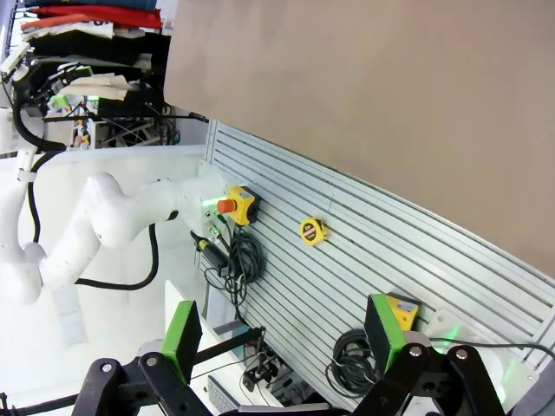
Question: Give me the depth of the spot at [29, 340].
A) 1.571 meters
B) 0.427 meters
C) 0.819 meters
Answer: A)

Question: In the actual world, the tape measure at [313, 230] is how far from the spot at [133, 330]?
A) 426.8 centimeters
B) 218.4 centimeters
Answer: B)

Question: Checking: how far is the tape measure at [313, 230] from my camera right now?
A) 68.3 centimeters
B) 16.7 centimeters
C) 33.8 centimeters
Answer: A)

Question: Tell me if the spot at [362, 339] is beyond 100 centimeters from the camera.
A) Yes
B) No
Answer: B)

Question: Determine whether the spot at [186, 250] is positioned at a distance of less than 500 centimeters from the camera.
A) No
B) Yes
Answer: B)

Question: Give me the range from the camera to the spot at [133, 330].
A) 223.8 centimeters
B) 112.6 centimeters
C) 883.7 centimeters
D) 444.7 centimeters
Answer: A)

